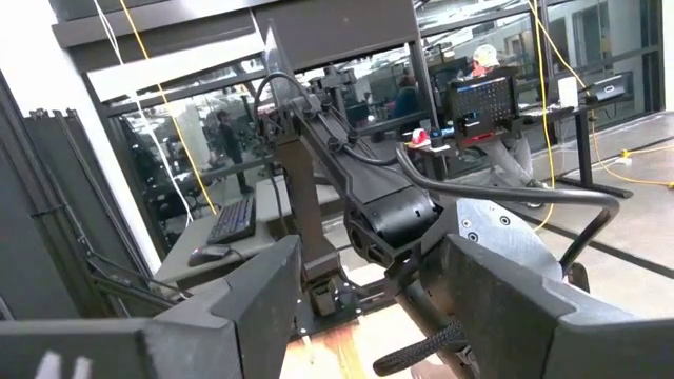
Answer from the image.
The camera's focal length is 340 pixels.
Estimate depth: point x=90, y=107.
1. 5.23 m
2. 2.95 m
2.
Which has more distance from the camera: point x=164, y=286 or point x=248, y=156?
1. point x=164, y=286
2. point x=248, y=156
2.
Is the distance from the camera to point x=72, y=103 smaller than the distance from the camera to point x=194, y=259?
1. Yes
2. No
2.
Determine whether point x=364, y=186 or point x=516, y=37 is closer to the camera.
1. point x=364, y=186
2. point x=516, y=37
1.
